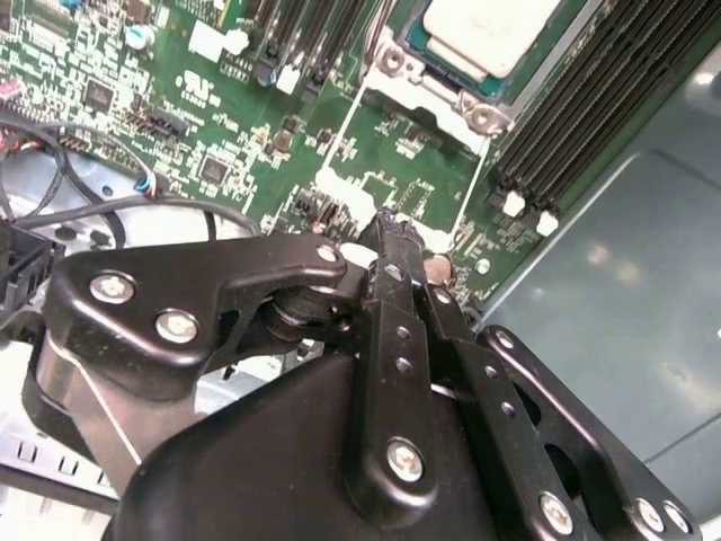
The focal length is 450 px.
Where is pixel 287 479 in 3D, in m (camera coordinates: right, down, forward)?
(-0.009, 0.028, 0.059)

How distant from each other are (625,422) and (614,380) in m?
0.02

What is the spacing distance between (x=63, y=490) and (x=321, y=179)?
0.664ft

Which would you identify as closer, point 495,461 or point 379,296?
point 495,461

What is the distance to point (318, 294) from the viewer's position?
11.2 cm

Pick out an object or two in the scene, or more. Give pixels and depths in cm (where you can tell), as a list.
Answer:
- thin locking lever (479, 169)
- cpu cover (439, 95): 19.0 cm

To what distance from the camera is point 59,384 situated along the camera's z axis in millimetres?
69

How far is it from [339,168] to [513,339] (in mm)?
128

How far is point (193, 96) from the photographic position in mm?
199

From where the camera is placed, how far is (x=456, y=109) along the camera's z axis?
19.3cm

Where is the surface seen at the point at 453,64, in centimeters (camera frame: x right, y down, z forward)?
(3.9, -8.5, 18.5)

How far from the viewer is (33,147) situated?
0.690 ft

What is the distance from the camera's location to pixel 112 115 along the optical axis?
20.5cm

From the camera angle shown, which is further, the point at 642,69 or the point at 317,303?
the point at 642,69

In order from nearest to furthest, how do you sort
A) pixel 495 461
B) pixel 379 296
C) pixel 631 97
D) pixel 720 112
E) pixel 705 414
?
1. pixel 495 461
2. pixel 379 296
3. pixel 705 414
4. pixel 720 112
5. pixel 631 97

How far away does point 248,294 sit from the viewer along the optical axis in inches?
3.64

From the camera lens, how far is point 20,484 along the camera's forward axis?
0.718 ft

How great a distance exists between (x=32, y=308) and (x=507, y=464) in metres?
0.22
